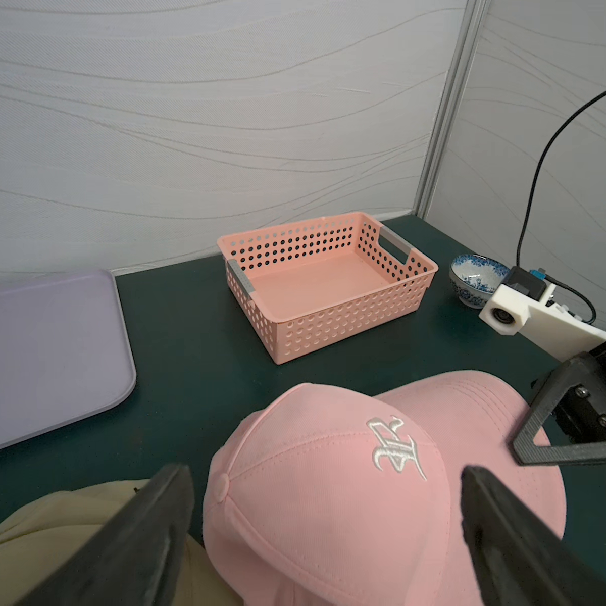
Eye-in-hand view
the pink baseball cap near <331, 506> sideways correction (cm): right by 0.3
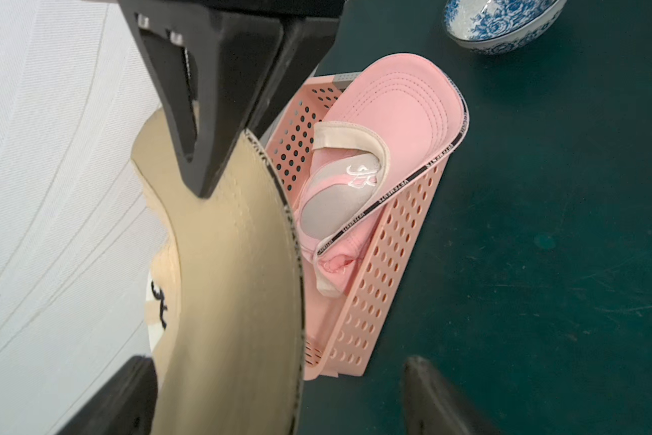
the pink basket near <344, 322> sideways correction (cm): right by 5.7
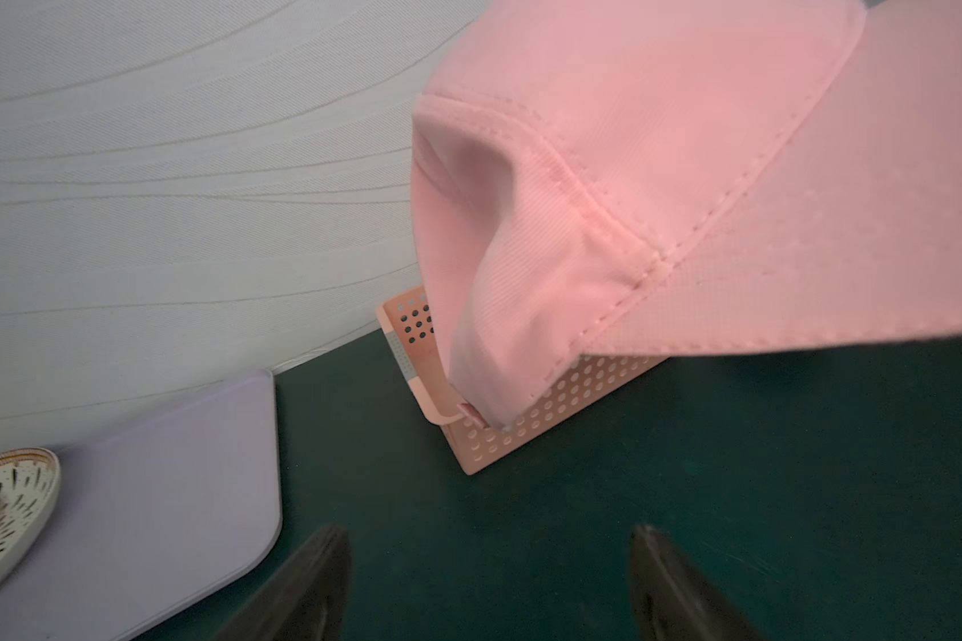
the brim near <879, 238> sideways correction (cm): right by 6.9
